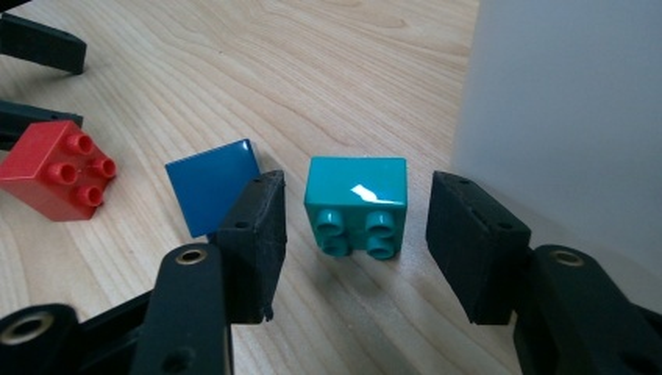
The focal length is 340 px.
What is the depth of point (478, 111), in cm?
8.7
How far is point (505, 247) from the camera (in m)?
0.065
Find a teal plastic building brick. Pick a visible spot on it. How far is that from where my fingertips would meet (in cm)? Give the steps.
Where the fingertips would meet: at (357, 207), depth ~ 11.2 cm
Teal plastic building brick: at (355, 200), depth ~ 10.3 cm
Ahead = object depth - fingertip depth = 10.3 - 11.2 = -0.9 cm
Right of the fingertips ~ -0.1 cm
Down from the fingertips ~ -0.2 cm
Distance = sqrt(ahead**2 + right**2 + down**2) = sqrt((-0.9)**2 + (-0.1)**2 + (-0.2)**2) = 0.9 cm
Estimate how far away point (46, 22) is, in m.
0.277
